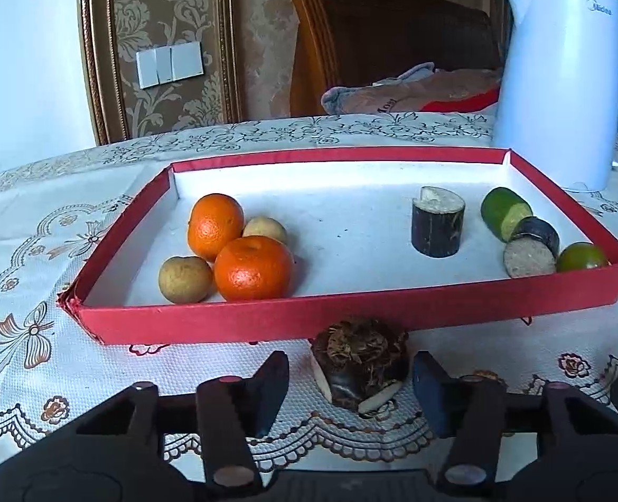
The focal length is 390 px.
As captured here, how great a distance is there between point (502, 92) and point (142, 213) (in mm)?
382

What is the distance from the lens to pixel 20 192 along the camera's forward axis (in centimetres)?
43.1

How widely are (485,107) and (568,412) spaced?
1431mm

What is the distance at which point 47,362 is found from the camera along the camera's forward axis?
0.185m

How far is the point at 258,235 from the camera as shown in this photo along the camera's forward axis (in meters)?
0.220

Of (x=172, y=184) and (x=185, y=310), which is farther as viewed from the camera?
(x=172, y=184)

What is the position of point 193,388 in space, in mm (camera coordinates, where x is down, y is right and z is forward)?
(64, -56, 173)

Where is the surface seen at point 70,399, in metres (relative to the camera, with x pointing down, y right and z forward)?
(0.073, -0.124, 0.165)

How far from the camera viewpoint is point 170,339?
0.192m

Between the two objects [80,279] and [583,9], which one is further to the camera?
[583,9]

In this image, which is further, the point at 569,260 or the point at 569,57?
the point at 569,57

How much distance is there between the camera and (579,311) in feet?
0.637

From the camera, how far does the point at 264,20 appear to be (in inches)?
41.15

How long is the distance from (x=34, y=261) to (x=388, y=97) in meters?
0.997

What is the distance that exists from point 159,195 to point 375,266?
0.187 metres

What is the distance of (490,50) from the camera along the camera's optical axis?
2132mm

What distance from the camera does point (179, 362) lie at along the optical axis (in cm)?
18.7

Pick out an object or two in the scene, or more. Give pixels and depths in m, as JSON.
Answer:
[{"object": "tablecloth", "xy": [10, 256], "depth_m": 0.290}, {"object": "red tray", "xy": [284, 320], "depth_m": 0.184}]
